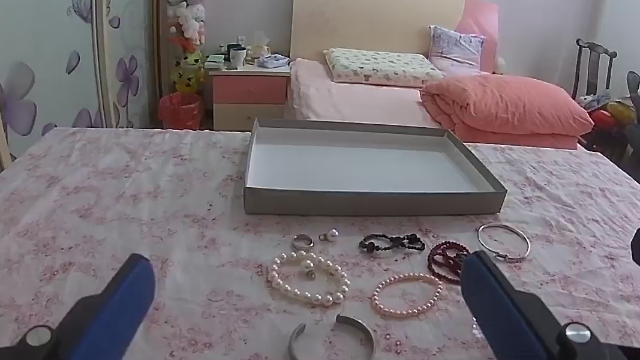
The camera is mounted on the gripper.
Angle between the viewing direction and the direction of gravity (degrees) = 60 degrees
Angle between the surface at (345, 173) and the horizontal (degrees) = 1 degree
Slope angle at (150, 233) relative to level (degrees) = 0 degrees
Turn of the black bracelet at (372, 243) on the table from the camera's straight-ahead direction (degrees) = 82 degrees
